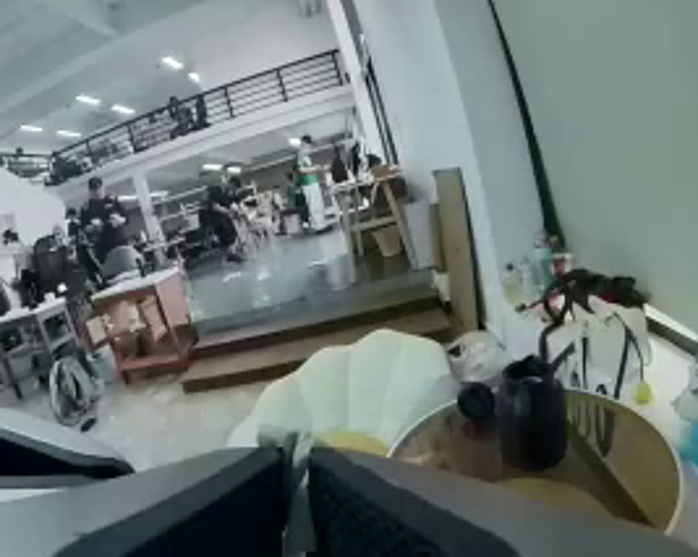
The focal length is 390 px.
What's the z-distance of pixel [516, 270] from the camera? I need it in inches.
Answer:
Pixel [516, 270] has a depth from the camera of 66.2 in.
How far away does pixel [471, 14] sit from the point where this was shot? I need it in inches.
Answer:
The distance from the camera to pixel [471, 14] is 58.4 in.
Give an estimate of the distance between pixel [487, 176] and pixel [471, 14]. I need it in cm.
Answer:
The distance of pixel [487, 176] from pixel [471, 14] is about 70.5 cm.
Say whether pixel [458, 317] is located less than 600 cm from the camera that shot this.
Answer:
yes
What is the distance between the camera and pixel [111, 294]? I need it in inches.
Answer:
Measured from the camera, pixel [111, 294] is 105.2 in away.
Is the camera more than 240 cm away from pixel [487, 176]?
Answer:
no
